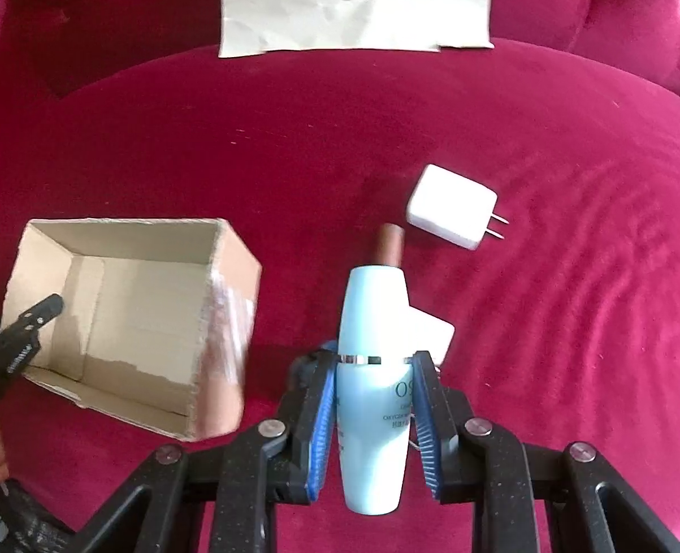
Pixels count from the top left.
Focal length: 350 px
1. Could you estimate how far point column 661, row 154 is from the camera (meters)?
About 0.240 m.
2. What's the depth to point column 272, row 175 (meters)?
About 0.266 m.
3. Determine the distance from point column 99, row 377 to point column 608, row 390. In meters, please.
About 0.393 m.
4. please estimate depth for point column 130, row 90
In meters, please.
About 0.339 m.
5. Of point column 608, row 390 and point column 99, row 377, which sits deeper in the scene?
Point column 99, row 377.
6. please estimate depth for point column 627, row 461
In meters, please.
About 0.169 m.
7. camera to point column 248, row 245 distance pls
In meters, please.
About 0.250 m.
